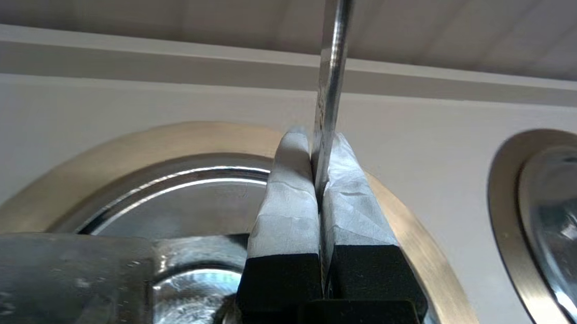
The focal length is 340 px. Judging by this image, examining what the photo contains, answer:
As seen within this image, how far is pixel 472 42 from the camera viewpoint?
0.355m

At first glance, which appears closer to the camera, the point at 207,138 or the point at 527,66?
the point at 207,138

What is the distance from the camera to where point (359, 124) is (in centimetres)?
33.2

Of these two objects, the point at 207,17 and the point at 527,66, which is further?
the point at 527,66

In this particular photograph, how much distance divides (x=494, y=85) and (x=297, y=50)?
228mm

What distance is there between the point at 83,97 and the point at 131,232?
122 millimetres

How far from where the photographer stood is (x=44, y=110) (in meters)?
0.239

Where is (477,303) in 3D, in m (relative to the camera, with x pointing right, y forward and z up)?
(0.142, 0.254, -0.106)

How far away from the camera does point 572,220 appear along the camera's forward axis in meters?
0.323

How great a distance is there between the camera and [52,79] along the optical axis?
0.830 feet

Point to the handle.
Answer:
(332, 69)

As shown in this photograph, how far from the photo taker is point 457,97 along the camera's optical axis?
0.382m

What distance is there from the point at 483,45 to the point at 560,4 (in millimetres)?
73

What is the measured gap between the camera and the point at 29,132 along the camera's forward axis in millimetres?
226

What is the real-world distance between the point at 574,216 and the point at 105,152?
41.6 centimetres

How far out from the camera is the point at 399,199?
294mm

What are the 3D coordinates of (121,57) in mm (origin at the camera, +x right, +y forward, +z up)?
(-130, 257, 81)
